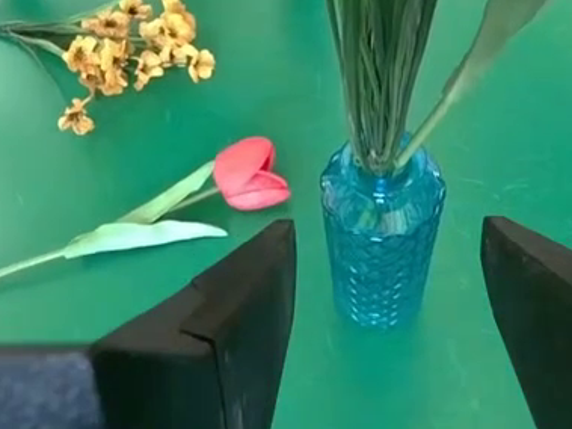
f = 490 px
Query: Is the blue vase closest to the left or right edge of the photo?
Result: Right.
Query: Turning the photo upside down by flipping it top to bottom, on which side would the blue vase appear, left or right?
Result: Right.
